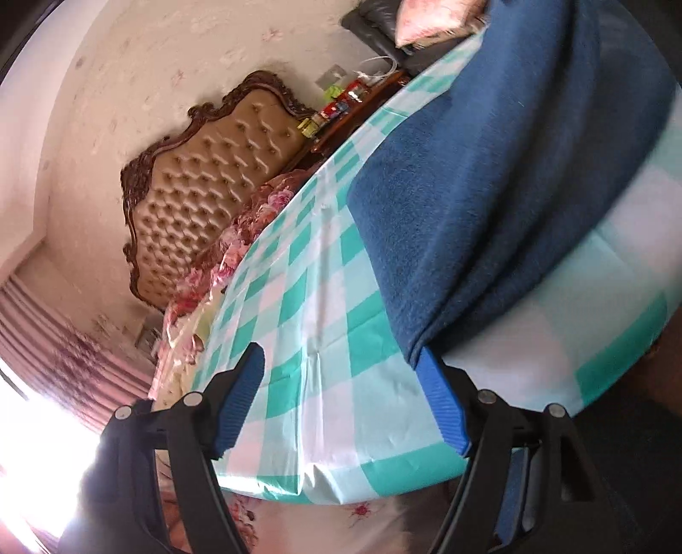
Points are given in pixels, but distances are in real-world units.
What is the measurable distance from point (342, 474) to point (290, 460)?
5.4cm

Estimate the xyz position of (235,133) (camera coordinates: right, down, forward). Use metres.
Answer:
(-0.603, -0.845, 1.259)

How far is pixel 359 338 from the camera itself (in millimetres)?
176

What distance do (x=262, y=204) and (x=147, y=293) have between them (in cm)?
164.8

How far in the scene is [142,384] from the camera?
1.80 meters

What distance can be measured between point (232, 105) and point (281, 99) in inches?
11.23

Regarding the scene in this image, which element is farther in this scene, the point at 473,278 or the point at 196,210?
the point at 196,210

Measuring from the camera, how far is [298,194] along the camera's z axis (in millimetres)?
611

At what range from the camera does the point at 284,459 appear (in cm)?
16.3

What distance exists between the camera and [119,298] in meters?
1.93

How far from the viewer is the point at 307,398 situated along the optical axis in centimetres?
18.5

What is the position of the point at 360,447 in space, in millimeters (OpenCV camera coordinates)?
(11, 92, 126)

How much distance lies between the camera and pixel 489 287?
10.4 cm

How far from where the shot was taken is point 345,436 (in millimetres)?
138

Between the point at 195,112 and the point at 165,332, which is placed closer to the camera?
the point at 195,112

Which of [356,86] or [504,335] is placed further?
[356,86]

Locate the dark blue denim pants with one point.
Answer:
(489, 191)

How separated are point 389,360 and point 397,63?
1.34 metres
